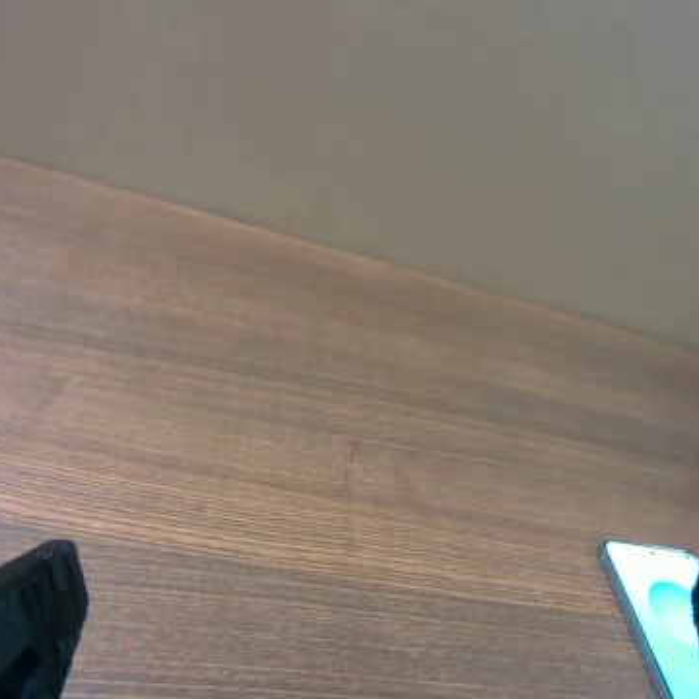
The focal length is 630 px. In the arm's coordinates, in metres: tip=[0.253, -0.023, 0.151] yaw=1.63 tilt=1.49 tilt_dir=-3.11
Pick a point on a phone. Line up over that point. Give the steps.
Phone: pixel (651, 571)
Going straight down, the gripper lands: below the image
Gap right in the image ≈ 0.214 m
Gap up in the image ≈ 0.185 m
Image right, in the arm's axes = (cos(yaw), sin(yaw)) = (cos(1.63), sin(1.63)) = (-0.059, 0.998)
Image up, in the arm's axes = (-sin(yaw), cos(yaw)) = (-0.998, -0.059)
Move = gap right * image right + gap up * image up = 0.214 * (-0.059, 0.998) + 0.185 * (-0.998, -0.059) = (-0.197, 0.203) m
New position = tip + move = (0.253, -0.023) + (-0.197, 0.203) = (0.056, 0.180) m
Length of the move = sqrt((-0.197)^2 + 0.203^2) = 0.283 m
Already lined up (within 0.02 m)? 0.283 >= 0.02, so no
